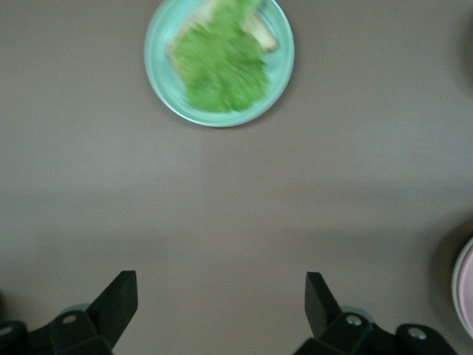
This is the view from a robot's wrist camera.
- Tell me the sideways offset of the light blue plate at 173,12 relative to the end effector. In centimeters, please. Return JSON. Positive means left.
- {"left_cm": 8.0}
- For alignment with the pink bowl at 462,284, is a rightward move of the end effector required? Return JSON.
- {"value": true}
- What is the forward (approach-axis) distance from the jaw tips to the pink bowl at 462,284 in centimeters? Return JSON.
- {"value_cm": 18.1}
